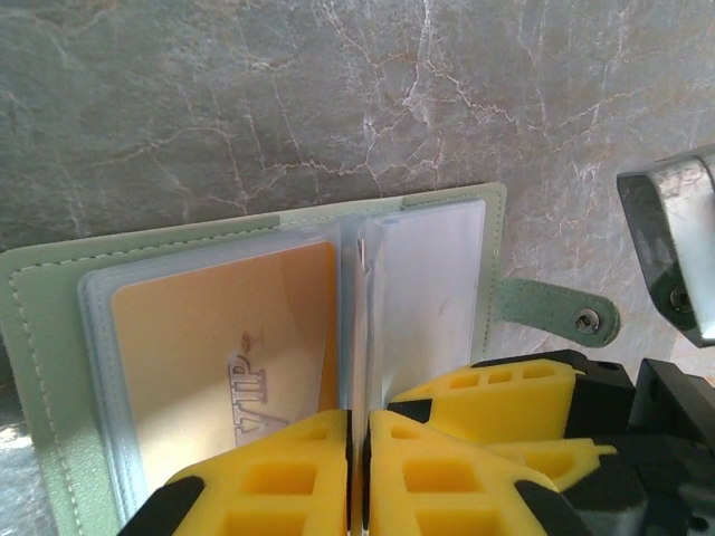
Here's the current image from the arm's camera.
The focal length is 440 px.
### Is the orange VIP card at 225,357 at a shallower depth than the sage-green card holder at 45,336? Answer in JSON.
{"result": false}

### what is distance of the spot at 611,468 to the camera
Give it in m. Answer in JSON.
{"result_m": 0.091}

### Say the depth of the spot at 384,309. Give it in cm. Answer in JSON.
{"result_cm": 14.3}

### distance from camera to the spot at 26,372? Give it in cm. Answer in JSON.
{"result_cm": 8.4}

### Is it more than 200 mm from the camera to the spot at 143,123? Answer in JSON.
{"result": false}

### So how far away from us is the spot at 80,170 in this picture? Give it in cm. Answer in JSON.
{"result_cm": 8.2}

